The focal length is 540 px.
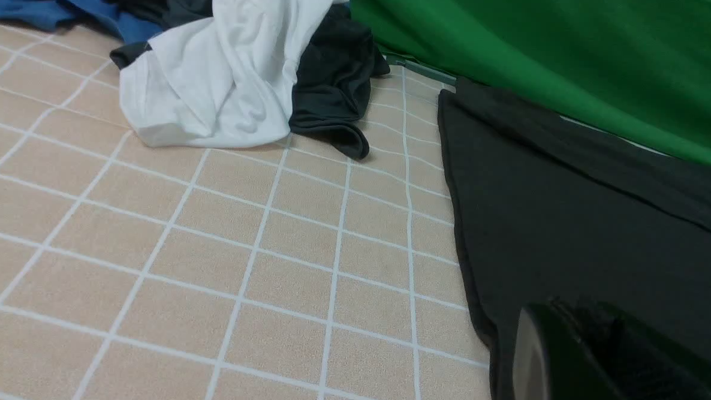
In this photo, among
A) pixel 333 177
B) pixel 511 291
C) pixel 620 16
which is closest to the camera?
pixel 511 291

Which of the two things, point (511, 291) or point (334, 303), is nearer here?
point (334, 303)

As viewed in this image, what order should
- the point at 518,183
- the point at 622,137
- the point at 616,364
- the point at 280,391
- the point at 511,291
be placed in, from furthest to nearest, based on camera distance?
the point at 622,137
the point at 518,183
the point at 511,291
the point at 280,391
the point at 616,364

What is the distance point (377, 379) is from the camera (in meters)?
0.268

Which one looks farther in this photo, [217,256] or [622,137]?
[622,137]

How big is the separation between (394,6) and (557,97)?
0.719 ft

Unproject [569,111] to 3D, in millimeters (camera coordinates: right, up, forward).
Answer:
(254, 105, 645)

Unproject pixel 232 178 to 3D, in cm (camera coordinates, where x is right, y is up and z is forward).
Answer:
(-8.1, 1.4, 35.9)

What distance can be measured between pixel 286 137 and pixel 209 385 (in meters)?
0.224

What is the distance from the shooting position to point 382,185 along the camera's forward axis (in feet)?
1.350

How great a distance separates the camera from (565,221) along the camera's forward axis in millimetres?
451

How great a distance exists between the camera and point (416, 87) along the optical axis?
1.926 feet

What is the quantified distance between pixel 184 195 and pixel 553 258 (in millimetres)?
265

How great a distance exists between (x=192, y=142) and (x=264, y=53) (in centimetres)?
10.7

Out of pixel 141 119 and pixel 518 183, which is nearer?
pixel 141 119

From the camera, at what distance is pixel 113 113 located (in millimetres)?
375

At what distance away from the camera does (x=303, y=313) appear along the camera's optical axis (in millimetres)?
287

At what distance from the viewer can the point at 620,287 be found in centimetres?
39.9

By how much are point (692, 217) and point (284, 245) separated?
1.430ft

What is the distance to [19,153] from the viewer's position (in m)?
0.315

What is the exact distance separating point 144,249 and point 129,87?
0.510ft

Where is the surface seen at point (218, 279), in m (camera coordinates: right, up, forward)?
(-0.073, -0.042, 0.287)

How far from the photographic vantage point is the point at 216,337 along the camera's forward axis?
0.848ft
